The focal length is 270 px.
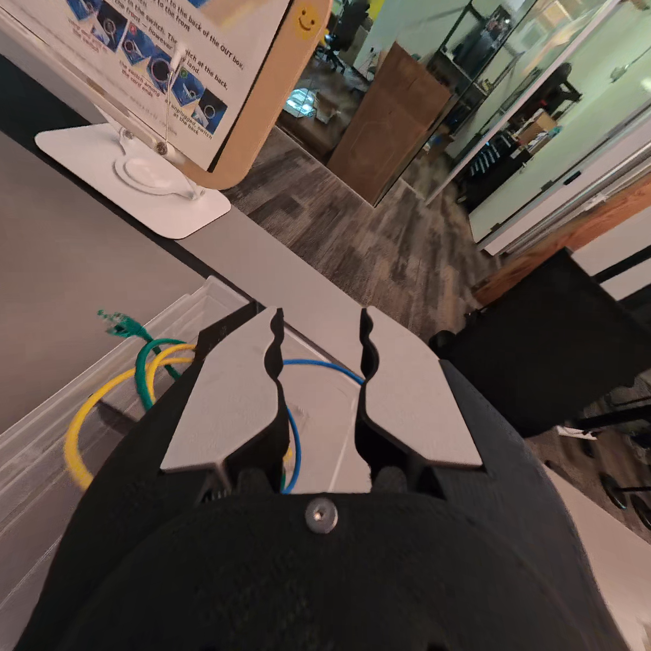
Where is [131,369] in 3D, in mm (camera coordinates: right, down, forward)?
(-159, 36, 224)

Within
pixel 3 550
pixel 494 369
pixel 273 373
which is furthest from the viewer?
pixel 494 369

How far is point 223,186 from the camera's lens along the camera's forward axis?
31.6cm

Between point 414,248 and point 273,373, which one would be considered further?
point 414,248

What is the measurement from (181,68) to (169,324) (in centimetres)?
25.5

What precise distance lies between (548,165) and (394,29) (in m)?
4.022

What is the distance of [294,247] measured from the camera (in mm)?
1704

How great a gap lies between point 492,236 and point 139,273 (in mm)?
4195

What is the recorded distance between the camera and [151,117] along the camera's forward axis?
0.285 metres

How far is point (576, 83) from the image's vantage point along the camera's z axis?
387.4 centimetres

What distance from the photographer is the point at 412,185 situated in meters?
3.673

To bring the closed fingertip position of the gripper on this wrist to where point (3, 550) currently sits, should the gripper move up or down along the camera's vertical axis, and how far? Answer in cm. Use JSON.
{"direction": "down", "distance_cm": 16.9}

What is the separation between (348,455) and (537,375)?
62.5cm

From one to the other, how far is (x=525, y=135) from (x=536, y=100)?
0.664 metres

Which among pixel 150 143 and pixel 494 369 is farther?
pixel 494 369

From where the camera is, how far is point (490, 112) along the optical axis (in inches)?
194.43

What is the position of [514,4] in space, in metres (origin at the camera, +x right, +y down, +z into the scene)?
(2.771, -4.707, 4.011)

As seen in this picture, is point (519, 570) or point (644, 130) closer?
point (519, 570)

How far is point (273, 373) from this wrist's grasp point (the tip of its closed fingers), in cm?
5.5

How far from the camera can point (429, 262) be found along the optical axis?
2.656m

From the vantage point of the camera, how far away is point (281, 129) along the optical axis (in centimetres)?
247.0

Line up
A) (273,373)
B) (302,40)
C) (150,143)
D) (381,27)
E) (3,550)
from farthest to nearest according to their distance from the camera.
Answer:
(381,27) → (150,143) → (302,40) → (3,550) → (273,373)

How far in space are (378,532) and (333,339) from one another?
1.399 feet

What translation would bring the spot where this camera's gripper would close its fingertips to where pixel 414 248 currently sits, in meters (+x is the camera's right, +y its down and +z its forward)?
(0.860, -0.743, 2.498)

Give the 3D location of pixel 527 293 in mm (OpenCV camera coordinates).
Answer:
(453, -73, 612)

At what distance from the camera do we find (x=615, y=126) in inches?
106.05

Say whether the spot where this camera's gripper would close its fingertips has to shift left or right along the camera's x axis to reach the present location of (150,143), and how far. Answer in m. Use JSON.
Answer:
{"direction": "left", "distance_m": 0.183}
